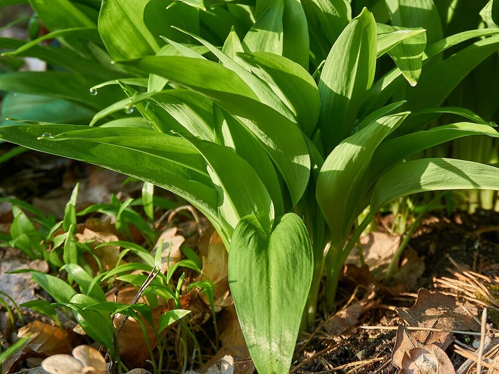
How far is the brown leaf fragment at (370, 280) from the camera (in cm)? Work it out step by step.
Endpoints: (343, 268), (404, 291)
True size: about 5.2 cm
Size in pixels = sqrt((404 - 343)^2 + (291 - 268)^2) = 65 px
Focal length: about 1270 px
Depth = focal length * true size / size in pixels = 1270 * 5.2 / 65 = 101.6 cm
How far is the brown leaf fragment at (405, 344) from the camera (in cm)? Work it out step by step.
Endpoints: (408, 330), (399, 369)
True size: about 2.8 cm
Size in pixels = sqrt((408 - 399)^2 + (369 - 330)^2) = 40 px
Depth = focal length * true size / size in pixels = 1270 * 2.8 / 40 = 88.9 cm
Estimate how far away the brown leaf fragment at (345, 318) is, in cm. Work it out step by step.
Endpoints: (325, 330), (372, 303)
True size: about 4.2 cm
Size in pixels = sqrt((372 - 325)^2 + (330 - 303)^2) = 54 px
Depth = focal length * true size / size in pixels = 1270 * 4.2 / 54 = 98.8 cm
